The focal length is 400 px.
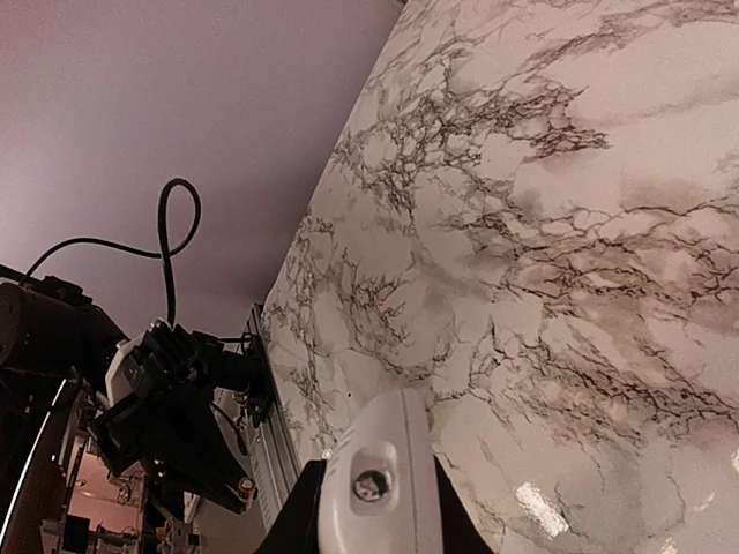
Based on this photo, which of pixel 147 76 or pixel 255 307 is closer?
pixel 147 76

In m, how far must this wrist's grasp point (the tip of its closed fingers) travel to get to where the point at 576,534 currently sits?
0.133

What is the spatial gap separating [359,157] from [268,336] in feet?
1.082

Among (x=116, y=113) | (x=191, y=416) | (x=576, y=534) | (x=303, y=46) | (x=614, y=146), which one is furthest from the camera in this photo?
(x=303, y=46)

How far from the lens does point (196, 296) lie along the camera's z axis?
0.764 metres

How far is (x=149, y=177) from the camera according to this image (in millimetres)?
660

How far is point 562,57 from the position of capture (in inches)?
9.79

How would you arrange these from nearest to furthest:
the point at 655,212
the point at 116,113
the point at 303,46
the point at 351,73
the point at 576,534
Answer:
the point at 576,534
the point at 655,212
the point at 116,113
the point at 303,46
the point at 351,73

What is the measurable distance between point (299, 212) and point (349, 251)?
1.097 feet

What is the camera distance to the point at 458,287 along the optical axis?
0.284m

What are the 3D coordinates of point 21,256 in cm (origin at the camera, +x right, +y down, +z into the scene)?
(-68.8, -3.6, 60.4)

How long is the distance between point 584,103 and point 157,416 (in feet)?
1.138

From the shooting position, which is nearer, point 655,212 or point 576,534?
point 576,534

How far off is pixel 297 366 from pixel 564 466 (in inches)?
15.28

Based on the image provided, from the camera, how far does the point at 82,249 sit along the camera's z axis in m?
0.652

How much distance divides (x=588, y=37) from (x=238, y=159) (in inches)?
24.70

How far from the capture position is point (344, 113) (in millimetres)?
747

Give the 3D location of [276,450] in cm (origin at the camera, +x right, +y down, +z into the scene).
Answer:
(-10.9, 22.9, 47.6)

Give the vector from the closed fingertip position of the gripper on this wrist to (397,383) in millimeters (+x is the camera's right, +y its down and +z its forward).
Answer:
(28, 36, 216)

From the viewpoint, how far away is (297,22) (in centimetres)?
66.2

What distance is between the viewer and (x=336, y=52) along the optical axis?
705 millimetres

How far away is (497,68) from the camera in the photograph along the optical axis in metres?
0.323

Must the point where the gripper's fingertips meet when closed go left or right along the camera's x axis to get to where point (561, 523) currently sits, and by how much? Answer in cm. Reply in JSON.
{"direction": "right", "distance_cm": 9.6}

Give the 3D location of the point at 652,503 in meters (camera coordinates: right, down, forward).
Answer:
(0.125, 0.098, 0.118)

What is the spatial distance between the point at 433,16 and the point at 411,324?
1.507 feet

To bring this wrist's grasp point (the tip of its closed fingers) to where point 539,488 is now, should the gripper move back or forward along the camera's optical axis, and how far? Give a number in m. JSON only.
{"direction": "forward", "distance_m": 0.077}

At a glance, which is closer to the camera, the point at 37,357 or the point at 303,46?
the point at 37,357
